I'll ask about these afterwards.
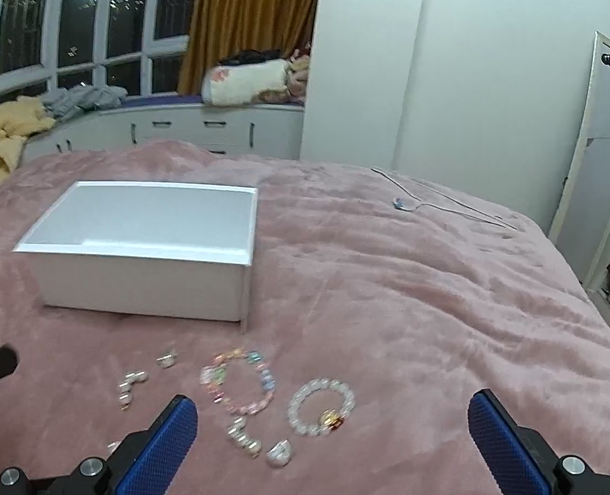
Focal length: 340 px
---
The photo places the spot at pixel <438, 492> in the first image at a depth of 8.0 in.
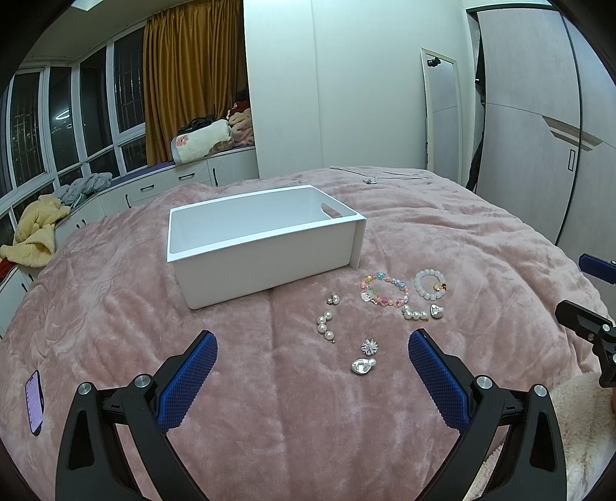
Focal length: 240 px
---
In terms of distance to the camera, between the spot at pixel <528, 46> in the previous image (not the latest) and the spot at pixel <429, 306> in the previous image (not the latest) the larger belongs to the spot at pixel <528, 46> in the previous image (not the latest).
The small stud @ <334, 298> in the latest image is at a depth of 13.2 in.
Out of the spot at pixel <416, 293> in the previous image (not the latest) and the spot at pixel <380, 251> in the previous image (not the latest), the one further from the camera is the spot at pixel <380, 251> in the previous image (not the latest).
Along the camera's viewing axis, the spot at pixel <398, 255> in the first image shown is 20.1 in out.
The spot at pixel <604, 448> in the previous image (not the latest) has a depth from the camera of 7.2 in.
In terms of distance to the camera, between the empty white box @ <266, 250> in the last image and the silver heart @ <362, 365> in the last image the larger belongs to the empty white box.
